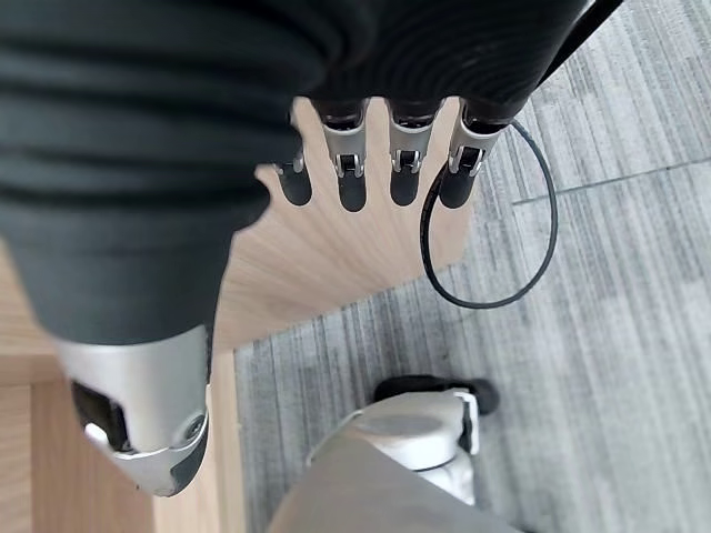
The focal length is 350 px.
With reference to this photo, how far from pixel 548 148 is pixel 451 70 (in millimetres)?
601

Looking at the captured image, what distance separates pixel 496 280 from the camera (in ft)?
1.745

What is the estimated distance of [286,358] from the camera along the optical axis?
0.573 metres

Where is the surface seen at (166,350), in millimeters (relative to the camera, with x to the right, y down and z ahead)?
(-33, 13, 68)

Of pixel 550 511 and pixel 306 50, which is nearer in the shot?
pixel 306 50

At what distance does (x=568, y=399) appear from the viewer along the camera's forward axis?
488 mm

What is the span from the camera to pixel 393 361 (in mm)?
541

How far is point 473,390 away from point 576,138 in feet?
1.384

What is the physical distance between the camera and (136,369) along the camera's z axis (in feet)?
0.219

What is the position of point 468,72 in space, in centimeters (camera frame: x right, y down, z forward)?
(2.5, -4.0, 6.6)

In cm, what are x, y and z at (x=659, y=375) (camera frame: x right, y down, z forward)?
(44.1, 13.0, 47.1)

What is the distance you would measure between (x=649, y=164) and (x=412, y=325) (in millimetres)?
425

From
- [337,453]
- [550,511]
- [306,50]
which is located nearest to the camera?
[306,50]

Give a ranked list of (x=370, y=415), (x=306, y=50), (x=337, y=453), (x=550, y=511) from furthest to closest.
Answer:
(x=550, y=511) > (x=370, y=415) > (x=337, y=453) > (x=306, y=50)

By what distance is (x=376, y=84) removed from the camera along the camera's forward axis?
0.067m

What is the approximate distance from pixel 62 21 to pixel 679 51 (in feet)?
2.682

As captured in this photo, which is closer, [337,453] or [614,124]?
[337,453]

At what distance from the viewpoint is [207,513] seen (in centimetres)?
45.2

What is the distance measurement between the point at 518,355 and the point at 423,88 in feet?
1.725

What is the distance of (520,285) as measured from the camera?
0.523 metres

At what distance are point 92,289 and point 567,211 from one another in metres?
0.621

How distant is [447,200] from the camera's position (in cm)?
16.5
